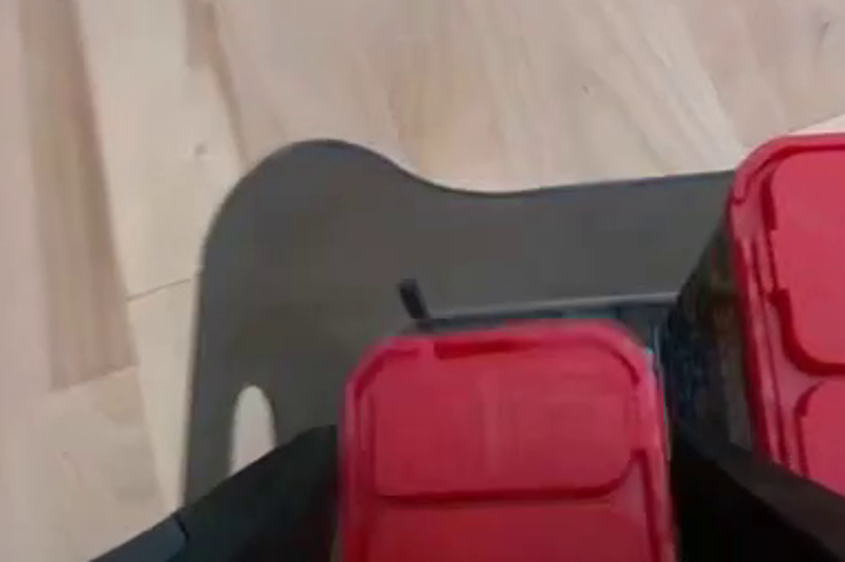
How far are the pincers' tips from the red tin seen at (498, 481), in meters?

0.015 m

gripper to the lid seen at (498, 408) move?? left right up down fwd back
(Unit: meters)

0.002 m left, 0.011 m up, 0.007 m back

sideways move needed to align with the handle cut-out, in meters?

0.064 m left

